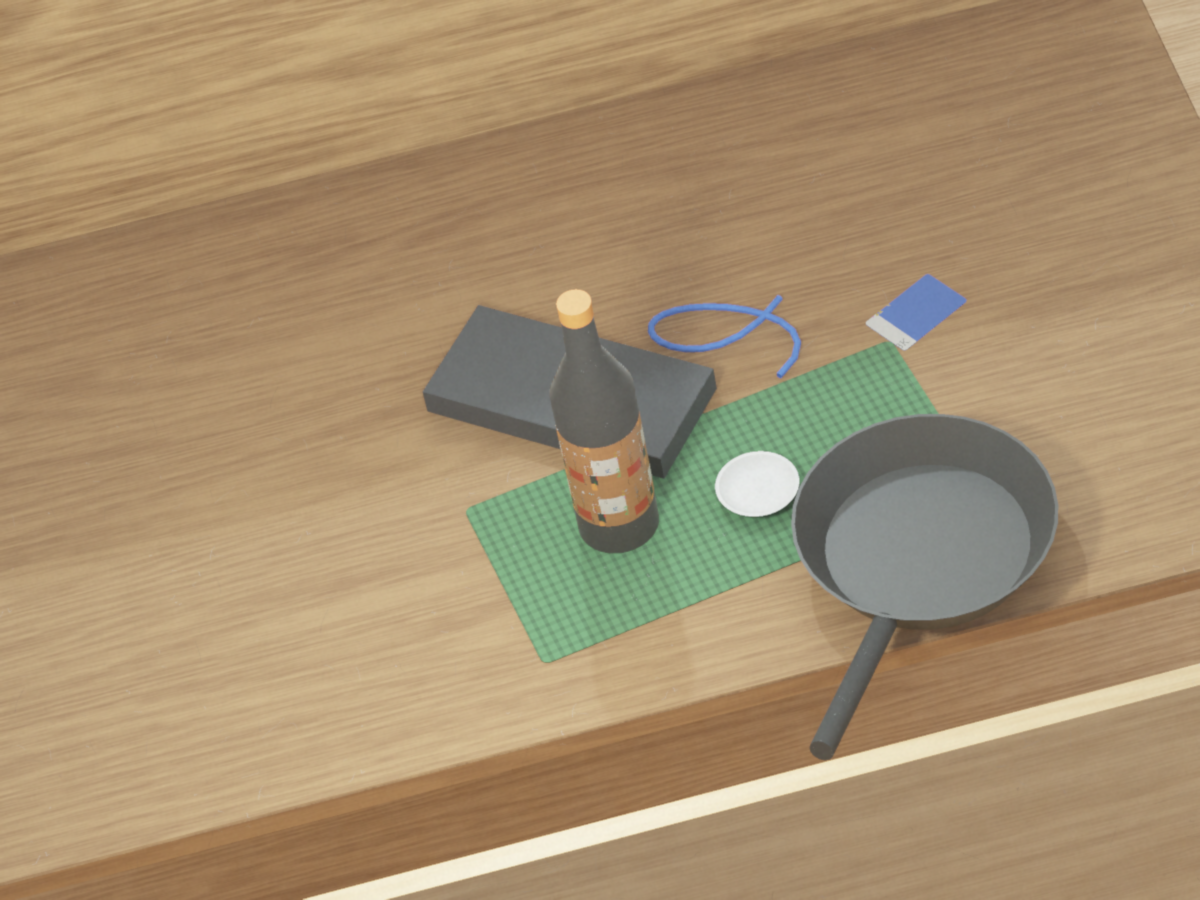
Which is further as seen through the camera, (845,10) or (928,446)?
(845,10)

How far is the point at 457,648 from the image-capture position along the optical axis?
3448 mm

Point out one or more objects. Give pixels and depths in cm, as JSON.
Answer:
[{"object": "bottle", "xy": [601, 436], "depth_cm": 336.8}, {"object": "pan", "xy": [919, 533], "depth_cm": 345.6}]

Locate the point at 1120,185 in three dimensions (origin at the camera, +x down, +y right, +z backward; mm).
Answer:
(-258, 508, -3711)

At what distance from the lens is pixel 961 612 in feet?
10.955

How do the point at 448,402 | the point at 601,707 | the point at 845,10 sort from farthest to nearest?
the point at 845,10, the point at 448,402, the point at 601,707

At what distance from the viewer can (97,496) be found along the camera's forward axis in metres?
3.626

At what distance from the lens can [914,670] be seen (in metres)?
4.114

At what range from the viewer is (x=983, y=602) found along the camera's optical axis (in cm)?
339.5

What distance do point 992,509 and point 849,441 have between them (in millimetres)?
145

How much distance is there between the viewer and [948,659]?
13.508 feet

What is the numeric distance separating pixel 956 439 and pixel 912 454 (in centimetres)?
4.4

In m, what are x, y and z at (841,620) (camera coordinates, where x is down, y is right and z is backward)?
(0.153, 0.217, -3.410)

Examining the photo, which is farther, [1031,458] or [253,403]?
[253,403]

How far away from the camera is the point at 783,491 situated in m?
3.509

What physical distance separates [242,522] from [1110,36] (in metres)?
1.018

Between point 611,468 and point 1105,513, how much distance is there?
17.83 inches

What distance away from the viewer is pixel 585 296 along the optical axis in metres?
3.293
